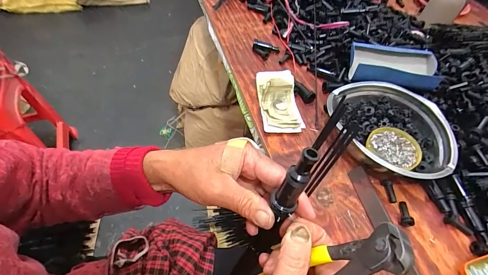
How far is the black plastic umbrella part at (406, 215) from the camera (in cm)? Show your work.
Edge pixels: (405, 201), (406, 227)
Physical span ≈ 3.9 cm
Span in the image = √((406 − 405)² + (227 − 201)²) = 26 px
Focal length ≈ 270 px
Depth = focal length × physical span / span in the image = 270 × 3.9 / 26 = 40.5 cm
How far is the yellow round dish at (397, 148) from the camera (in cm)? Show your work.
Edge pixels: (371, 132), (420, 161)
Physical span ≈ 9.9 cm
Span in the image = √((420 − 371)² + (161 − 132)²) = 57 px
Depth = focal length × physical span / span in the image = 270 × 9.9 / 57 = 46.9 cm
